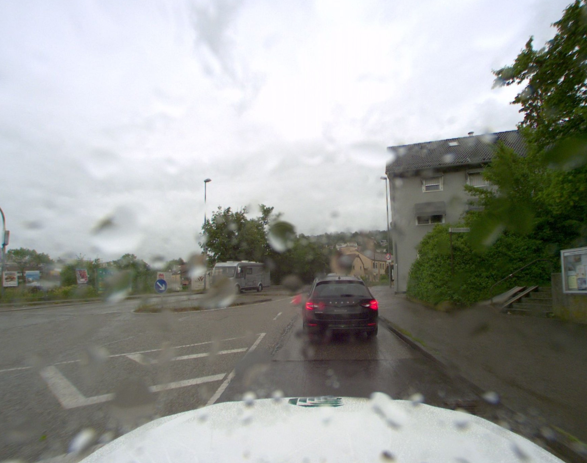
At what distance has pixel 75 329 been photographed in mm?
9276

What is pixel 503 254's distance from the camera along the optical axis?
11.6m

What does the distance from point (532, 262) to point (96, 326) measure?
14.7 metres

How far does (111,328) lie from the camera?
9.39 meters

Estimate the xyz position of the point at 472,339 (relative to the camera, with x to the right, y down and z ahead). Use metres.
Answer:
(3.69, 2.20, 6.39)

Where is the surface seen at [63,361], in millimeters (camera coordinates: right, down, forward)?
(-4017, 2273, 5786)

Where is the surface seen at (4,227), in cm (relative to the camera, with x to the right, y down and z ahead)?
(-1583, -7, 1924)

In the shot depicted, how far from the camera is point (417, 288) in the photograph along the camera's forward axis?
13.3 meters

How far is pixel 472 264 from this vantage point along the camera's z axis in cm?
1128

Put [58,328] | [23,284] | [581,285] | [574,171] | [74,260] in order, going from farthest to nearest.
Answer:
[74,260] → [23,284] → [58,328] → [581,285] → [574,171]

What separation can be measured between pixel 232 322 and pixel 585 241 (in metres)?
9.72

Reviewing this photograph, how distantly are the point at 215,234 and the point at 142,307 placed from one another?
63.3 ft

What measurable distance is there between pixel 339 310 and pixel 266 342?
5.99ft

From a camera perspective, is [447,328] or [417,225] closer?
[447,328]

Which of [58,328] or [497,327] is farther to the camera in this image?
[58,328]

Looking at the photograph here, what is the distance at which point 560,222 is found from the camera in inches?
484

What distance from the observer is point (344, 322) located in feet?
21.4

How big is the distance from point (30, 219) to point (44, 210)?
2.68 feet

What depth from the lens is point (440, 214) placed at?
1983 cm

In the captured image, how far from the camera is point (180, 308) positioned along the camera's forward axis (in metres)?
13.5

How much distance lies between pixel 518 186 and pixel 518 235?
267cm

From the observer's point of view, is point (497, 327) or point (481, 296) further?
point (481, 296)

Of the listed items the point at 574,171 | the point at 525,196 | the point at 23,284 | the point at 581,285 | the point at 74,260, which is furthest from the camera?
the point at 74,260
